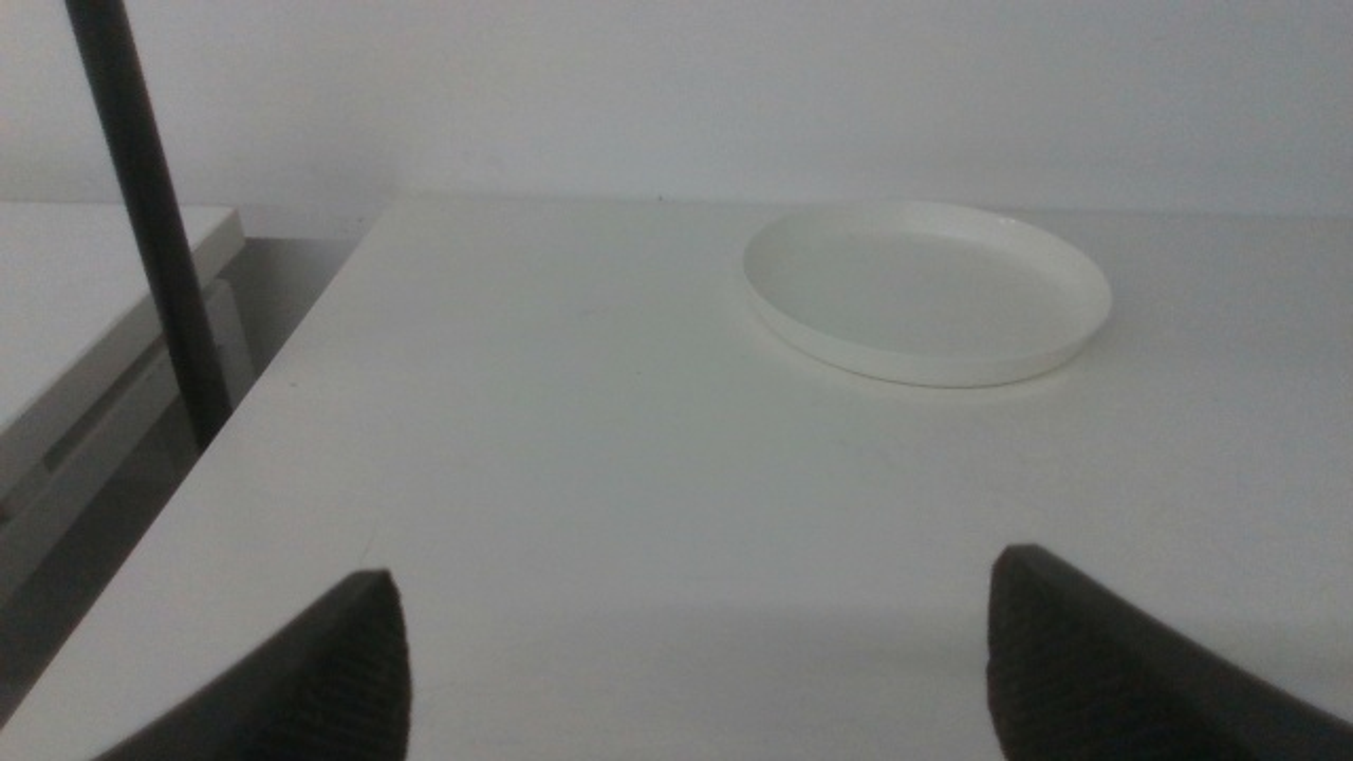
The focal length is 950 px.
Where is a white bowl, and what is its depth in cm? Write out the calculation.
Position in the image: (927, 286)
Opposite edges: (745, 272), (1106, 317)
Apparent span = √((1106 - 745)² + (317 - 272)²) = 364 px
Actual span ≈ 18.1 cm
Depth = focal length · actual span / apparent span = 950 · 18.1 / 364 = 47.2 cm
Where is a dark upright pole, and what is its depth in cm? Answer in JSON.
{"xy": [146, 212], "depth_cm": 38.4}
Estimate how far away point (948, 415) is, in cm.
41.8
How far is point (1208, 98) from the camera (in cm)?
57.1
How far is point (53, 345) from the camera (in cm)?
47.3
